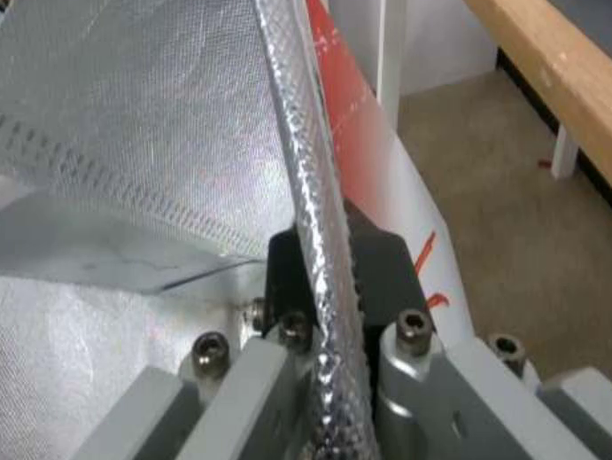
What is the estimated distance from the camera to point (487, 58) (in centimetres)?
151.5

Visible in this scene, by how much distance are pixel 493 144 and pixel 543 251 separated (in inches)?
13.35

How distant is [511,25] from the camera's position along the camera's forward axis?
31.1 centimetres

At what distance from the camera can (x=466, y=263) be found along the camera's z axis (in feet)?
3.641

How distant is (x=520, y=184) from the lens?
4.023ft

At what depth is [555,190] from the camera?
1193 millimetres

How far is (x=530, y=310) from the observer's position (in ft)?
3.310

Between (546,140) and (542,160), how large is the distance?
7.6cm

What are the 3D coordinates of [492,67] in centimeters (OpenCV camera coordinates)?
(66.6, -43.6, 153.7)

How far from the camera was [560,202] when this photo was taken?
1.167 meters

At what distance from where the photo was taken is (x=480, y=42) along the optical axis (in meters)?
1.480

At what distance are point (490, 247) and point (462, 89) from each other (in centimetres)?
55.4

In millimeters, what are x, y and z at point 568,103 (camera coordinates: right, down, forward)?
(158, -57, 260)

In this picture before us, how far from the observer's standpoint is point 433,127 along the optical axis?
1418 mm

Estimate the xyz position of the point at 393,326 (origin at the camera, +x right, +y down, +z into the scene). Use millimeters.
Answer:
(20, 17, 101)

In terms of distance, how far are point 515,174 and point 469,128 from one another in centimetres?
20.4
